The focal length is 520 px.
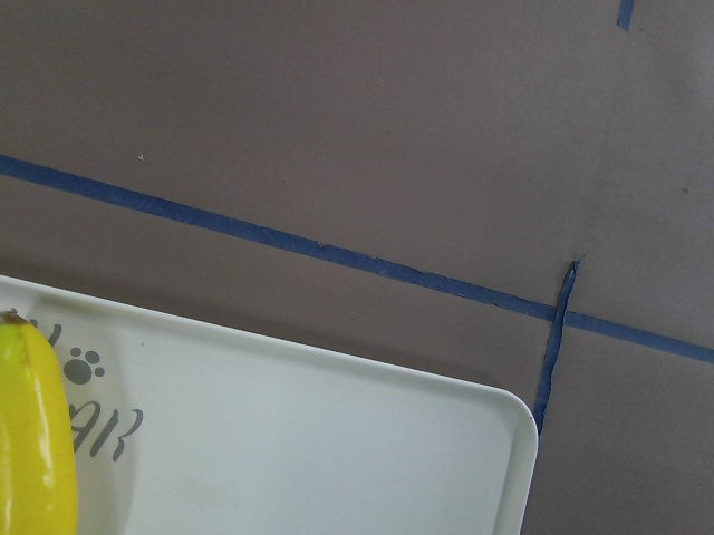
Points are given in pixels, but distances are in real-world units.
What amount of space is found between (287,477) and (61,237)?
18.2 centimetres

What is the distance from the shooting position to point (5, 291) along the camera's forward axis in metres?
0.266

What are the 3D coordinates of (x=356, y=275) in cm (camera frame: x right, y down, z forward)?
(-0.1, 0.3, 31.3)

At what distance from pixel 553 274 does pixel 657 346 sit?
0.315ft

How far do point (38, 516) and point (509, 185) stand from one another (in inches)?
12.43

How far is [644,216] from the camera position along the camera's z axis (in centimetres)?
36.2

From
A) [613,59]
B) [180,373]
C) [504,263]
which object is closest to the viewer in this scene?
[180,373]

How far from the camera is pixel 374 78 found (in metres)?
0.318

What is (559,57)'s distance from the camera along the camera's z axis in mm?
348

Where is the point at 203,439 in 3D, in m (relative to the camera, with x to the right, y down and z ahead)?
(-0.086, 0.094, 0.289)

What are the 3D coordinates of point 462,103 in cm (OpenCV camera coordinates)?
(6.7, -10.7, 33.1)

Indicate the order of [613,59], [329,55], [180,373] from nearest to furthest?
[180,373] → [329,55] → [613,59]

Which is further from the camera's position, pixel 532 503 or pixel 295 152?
pixel 532 503

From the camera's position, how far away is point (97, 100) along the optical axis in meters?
0.282

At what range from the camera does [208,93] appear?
295 millimetres

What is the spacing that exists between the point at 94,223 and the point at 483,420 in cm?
25.6

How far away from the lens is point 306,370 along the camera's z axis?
0.992ft

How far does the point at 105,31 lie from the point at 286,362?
0.686 feet

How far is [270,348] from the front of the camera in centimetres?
29.8

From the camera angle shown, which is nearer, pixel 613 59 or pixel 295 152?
pixel 295 152

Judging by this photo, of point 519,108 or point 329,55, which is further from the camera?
point 519,108

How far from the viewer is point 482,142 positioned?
334 millimetres

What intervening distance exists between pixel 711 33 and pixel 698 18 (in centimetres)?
1.5
